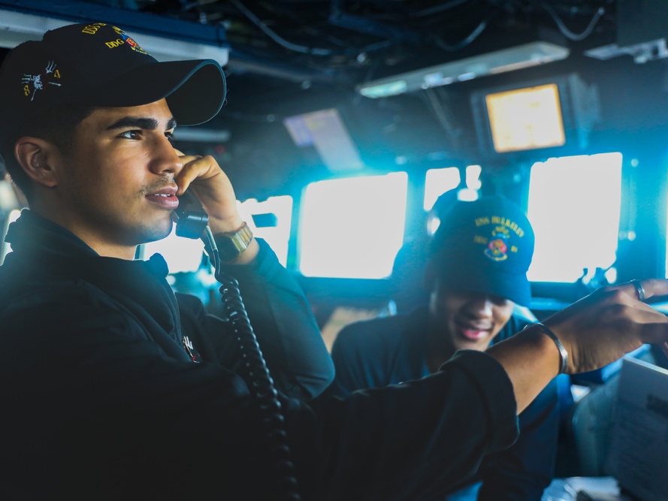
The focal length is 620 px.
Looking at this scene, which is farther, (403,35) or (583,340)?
(403,35)

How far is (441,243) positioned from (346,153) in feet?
7.53

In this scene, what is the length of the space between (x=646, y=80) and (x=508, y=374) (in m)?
2.92

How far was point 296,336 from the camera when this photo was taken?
1285 millimetres

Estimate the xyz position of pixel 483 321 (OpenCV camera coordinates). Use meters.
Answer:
(0.40, 0.19, 1.66)

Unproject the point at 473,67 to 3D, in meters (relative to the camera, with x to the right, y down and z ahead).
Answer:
(0.66, -0.87, 2.94)

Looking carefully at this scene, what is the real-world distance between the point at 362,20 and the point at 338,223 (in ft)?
3.51

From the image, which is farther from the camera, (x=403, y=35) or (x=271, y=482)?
(x=403, y=35)

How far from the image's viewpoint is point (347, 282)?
10.9 feet

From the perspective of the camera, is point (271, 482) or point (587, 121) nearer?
point (271, 482)

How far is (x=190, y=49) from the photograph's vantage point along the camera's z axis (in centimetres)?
178

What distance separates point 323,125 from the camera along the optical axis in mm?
4003

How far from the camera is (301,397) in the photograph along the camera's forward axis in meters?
1.28

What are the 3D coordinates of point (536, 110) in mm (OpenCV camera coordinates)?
(917, -638, 2814)

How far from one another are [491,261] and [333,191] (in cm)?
202

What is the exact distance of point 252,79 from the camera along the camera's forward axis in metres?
4.54

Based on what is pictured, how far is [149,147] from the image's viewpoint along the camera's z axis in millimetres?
1022

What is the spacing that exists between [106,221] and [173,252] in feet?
11.4

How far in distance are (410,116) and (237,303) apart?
3.24 meters

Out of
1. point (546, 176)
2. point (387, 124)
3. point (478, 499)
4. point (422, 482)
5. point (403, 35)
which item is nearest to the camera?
point (422, 482)

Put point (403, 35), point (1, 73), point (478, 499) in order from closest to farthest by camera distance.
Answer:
point (1, 73)
point (478, 499)
point (403, 35)

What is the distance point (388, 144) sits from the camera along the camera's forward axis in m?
4.25

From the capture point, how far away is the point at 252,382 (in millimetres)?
1036
